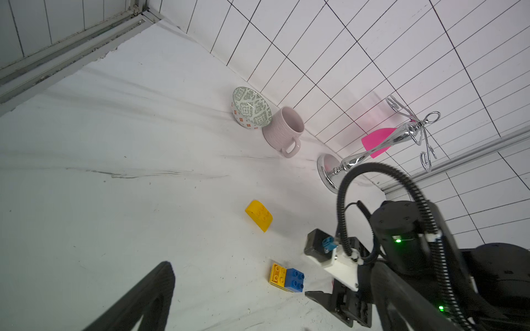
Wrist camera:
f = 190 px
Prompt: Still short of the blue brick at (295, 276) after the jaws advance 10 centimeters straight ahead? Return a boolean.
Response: true

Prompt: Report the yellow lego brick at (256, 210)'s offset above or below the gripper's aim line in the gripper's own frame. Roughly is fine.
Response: down: 17 centimeters

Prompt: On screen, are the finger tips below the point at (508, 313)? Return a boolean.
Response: false

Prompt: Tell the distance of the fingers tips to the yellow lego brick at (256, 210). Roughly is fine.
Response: 31 centimeters

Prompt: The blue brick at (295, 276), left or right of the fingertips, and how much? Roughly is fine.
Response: right: 4 centimeters

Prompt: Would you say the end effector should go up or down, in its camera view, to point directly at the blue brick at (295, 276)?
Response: down

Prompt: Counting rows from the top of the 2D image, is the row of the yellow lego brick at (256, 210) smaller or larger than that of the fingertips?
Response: smaller

